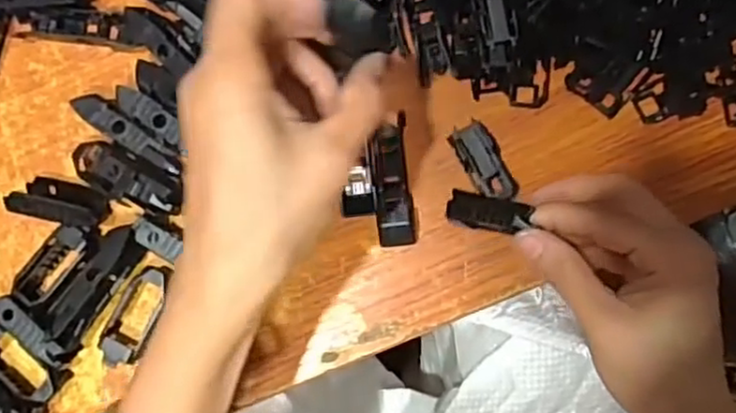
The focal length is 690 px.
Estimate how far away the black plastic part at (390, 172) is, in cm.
35.6
